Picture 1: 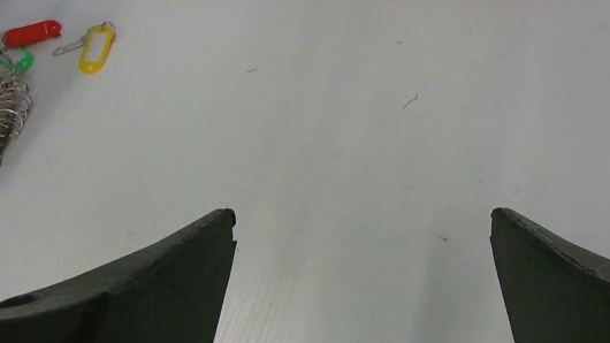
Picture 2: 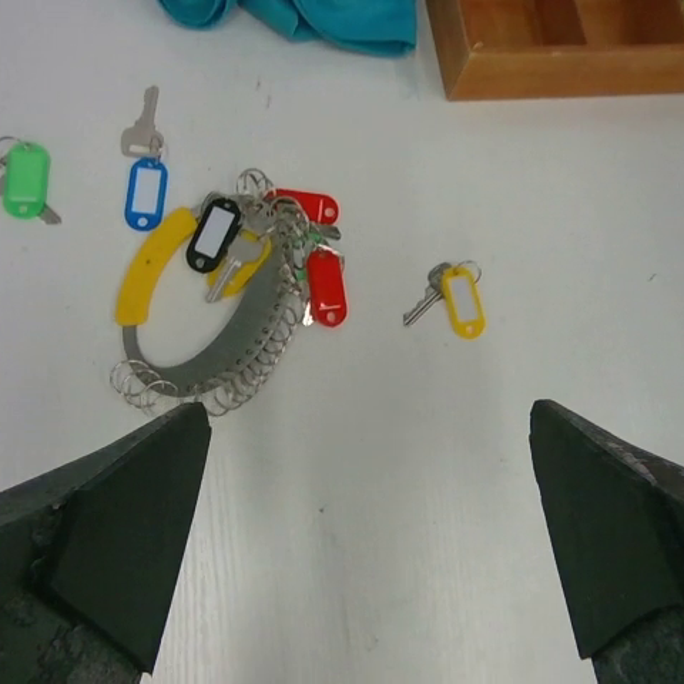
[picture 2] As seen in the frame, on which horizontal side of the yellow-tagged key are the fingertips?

Left

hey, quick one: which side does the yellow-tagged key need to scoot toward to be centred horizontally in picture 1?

Right

